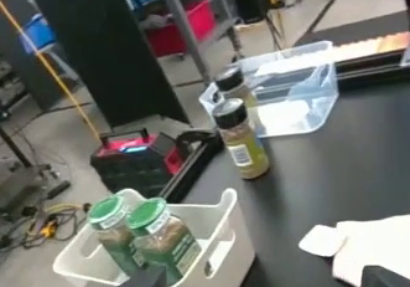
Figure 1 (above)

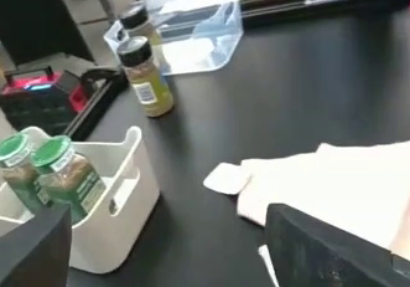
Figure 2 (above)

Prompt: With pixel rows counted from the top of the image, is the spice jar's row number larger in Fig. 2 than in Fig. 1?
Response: no

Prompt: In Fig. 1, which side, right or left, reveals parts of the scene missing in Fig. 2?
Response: left

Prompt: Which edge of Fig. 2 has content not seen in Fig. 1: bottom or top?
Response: bottom

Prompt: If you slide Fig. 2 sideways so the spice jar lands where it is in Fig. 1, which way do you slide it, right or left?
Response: right

